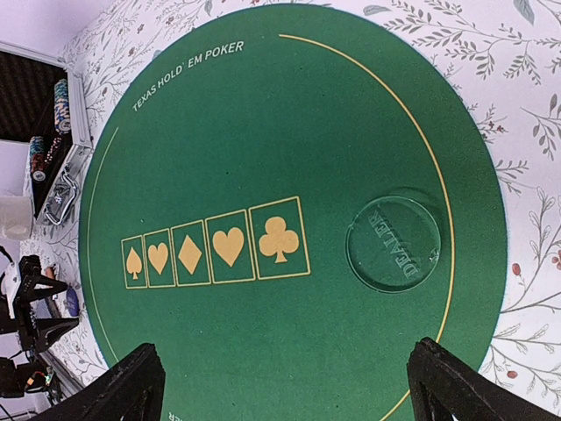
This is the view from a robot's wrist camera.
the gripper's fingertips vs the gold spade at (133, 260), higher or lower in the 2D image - lower
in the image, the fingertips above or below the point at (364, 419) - above
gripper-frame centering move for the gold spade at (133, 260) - 16.2 centimeters left, then 8.9 centimeters down
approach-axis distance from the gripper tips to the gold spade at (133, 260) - 18.2 centimeters
